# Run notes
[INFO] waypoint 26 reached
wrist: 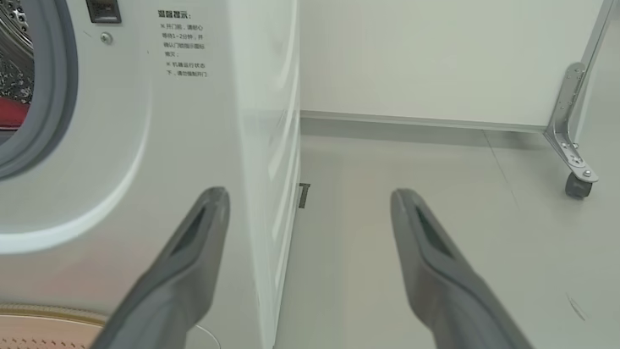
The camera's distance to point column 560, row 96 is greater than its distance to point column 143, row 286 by 0.865 metres.
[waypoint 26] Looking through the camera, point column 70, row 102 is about 0.323 metres away.
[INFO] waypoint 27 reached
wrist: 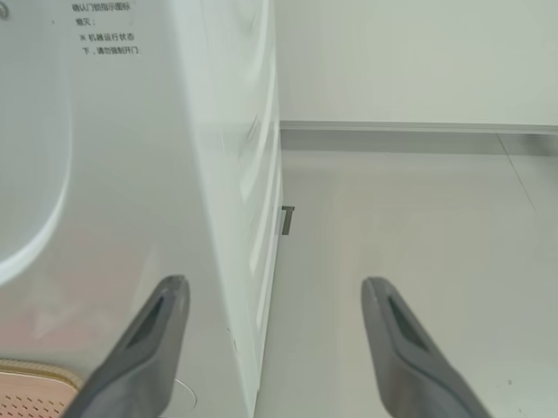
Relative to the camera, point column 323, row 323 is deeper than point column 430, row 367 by 0.531 metres.
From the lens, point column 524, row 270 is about 0.680 metres away.
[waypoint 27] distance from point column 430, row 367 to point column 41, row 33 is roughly 0.246 metres
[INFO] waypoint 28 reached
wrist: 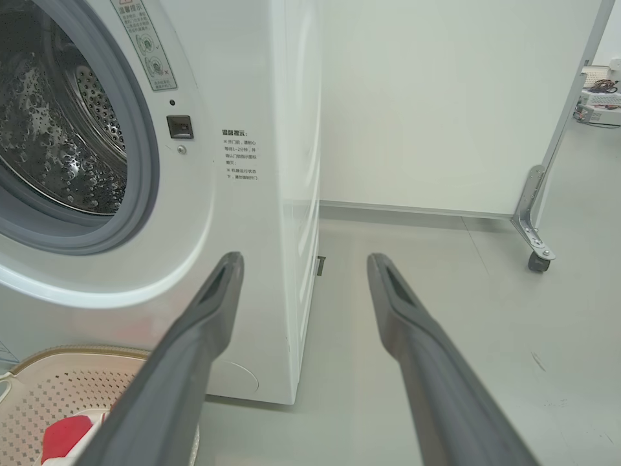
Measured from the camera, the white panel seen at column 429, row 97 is 0.808 metres away.
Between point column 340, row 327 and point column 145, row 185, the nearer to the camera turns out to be point column 145, row 185.
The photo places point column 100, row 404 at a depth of 0.505 metres.
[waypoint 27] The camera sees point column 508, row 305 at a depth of 0.628 metres.
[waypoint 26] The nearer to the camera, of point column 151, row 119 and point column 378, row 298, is point column 151, row 119.
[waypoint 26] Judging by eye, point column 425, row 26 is 0.867 metres from the camera.
